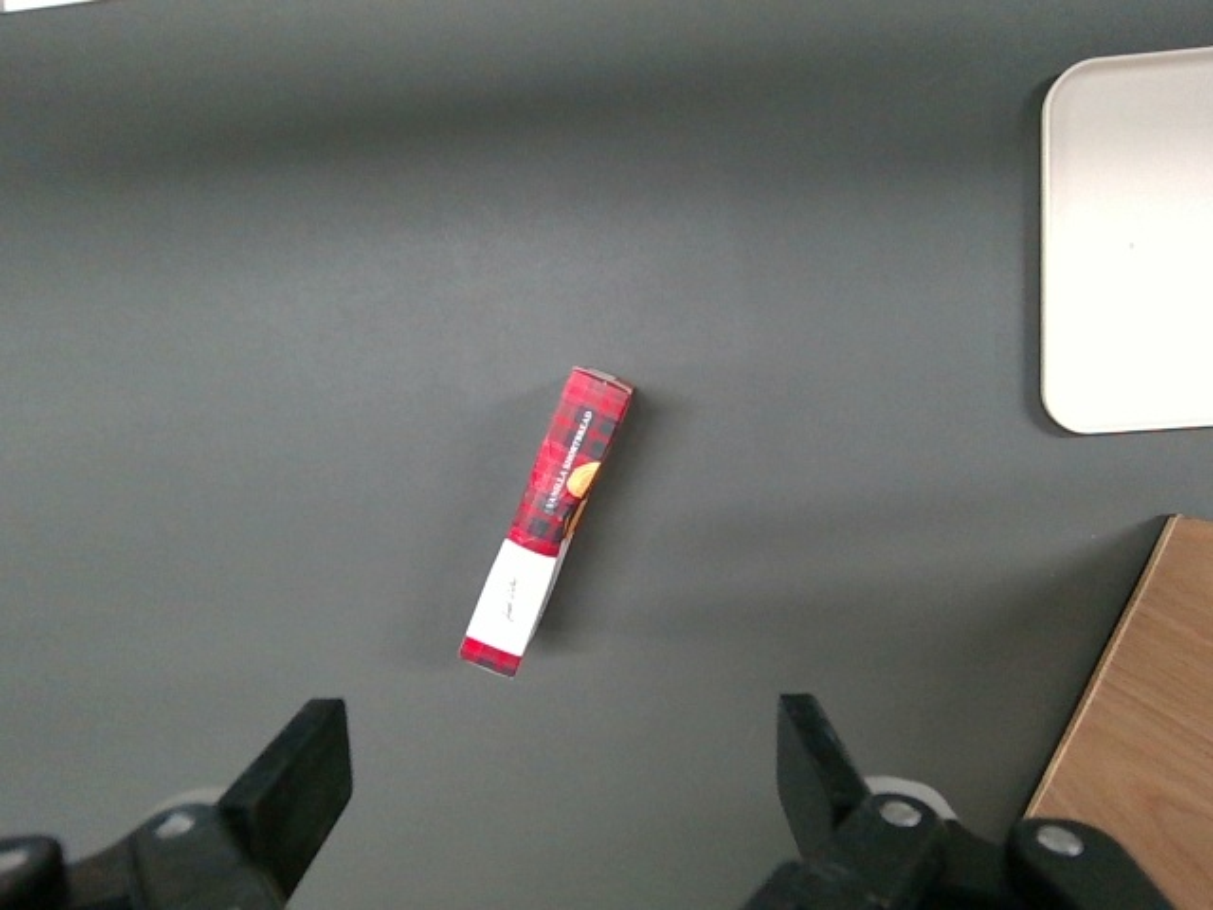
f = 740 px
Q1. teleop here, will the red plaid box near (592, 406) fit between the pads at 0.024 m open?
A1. No.

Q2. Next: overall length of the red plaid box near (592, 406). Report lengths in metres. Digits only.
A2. 0.217

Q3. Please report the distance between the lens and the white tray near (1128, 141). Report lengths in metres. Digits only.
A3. 0.517

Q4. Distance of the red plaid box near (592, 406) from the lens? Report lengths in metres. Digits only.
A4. 0.477

